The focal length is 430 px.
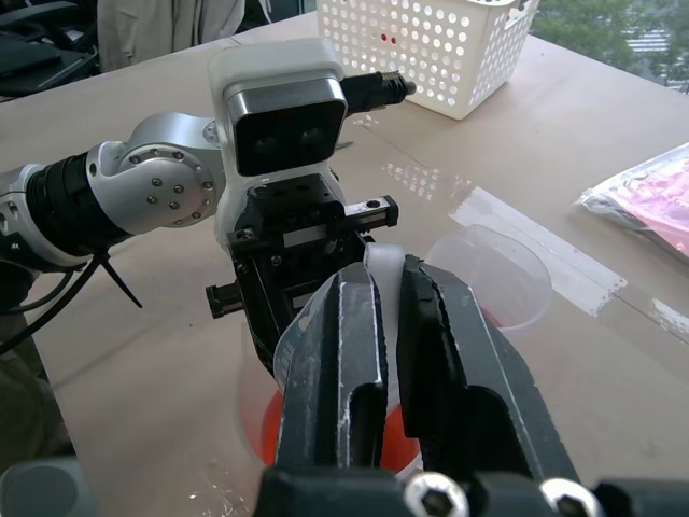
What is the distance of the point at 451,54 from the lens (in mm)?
453

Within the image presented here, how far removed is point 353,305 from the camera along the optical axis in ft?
0.243

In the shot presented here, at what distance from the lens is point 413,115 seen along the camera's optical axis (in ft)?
1.589

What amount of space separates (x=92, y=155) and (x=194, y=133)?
0.057 metres

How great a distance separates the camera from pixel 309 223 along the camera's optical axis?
0.185 meters

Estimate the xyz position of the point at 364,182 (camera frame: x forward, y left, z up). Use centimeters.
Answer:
(41.8, -2.5, 7.3)

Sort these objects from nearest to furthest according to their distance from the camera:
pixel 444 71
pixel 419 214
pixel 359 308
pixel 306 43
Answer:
pixel 359 308 < pixel 306 43 < pixel 419 214 < pixel 444 71

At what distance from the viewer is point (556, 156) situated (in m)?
0.431

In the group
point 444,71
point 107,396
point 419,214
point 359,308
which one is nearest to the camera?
point 359,308

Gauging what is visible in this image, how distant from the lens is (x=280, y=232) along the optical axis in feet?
0.594

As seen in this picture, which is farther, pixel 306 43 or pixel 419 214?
pixel 419 214

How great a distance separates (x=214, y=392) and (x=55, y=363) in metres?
0.121

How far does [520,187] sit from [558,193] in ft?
0.112

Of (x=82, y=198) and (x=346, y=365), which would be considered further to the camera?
(x=82, y=198)

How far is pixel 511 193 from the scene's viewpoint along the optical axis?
0.402m

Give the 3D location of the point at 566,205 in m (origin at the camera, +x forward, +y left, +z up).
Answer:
(0.388, -0.208, 0.047)

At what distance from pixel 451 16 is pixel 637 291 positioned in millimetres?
312

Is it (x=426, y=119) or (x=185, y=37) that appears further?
(x=185, y=37)

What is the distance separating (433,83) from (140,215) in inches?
14.66

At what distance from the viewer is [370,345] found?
66 mm

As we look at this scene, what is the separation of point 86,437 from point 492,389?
291 mm

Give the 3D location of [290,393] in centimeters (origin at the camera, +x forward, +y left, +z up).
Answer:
(6.3, 0.7, -2.0)

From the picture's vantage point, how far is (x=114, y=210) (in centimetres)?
23.6
